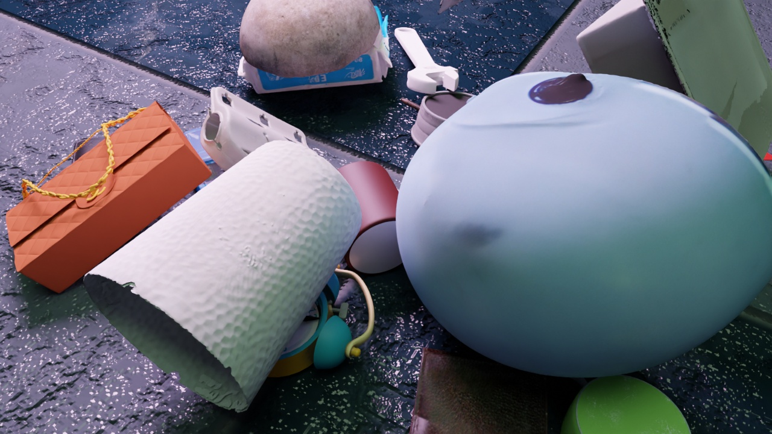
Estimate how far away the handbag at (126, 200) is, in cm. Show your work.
Opposite edges: (15, 268), (186, 138)
Real span ~ 19.9 cm
Span in the image = sqrt((186 - 15)**2 + (268 - 138)**2) = 215 px
Focal length ~ 550 px
Depth = focal length * real span / span in the image = 550 * 19.9 / 215 = 50.9 cm
